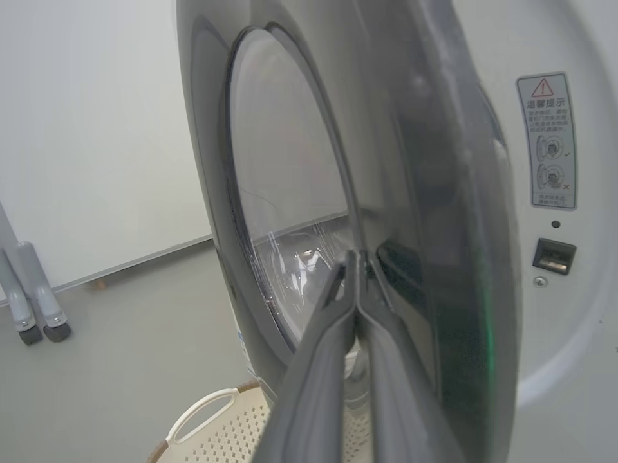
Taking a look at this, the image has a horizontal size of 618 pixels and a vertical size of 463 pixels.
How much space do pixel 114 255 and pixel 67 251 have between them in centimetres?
12.2

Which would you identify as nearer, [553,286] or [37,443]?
[553,286]

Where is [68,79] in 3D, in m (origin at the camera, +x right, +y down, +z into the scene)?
(-0.670, -0.424, 0.963)

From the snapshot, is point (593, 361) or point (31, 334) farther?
point (31, 334)

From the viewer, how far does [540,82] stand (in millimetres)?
167

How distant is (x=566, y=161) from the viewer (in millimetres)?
166

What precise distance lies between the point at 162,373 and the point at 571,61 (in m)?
0.913

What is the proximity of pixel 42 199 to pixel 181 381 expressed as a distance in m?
0.673

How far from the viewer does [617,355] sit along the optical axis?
15.4 centimetres

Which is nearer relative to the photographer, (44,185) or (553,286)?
(553,286)

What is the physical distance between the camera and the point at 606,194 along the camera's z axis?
0.151 meters

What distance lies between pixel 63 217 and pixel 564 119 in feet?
3.939

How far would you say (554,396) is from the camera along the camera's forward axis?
18.7 centimetres

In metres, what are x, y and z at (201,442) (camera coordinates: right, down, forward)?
(-0.158, 0.310, 0.452)

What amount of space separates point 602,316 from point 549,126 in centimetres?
11.4

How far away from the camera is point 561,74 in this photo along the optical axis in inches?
6.24

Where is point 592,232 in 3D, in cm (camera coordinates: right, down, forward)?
(16.3, 0.0, 16.2)

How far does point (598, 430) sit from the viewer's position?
17.1 centimetres

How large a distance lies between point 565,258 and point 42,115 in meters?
1.226

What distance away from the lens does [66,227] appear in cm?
100.3

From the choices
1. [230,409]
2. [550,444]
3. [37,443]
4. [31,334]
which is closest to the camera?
[550,444]

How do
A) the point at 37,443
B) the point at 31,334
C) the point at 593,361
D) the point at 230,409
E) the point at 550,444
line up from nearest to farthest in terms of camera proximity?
the point at 593,361
the point at 550,444
the point at 230,409
the point at 37,443
the point at 31,334

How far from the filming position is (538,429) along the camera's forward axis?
20.0 cm
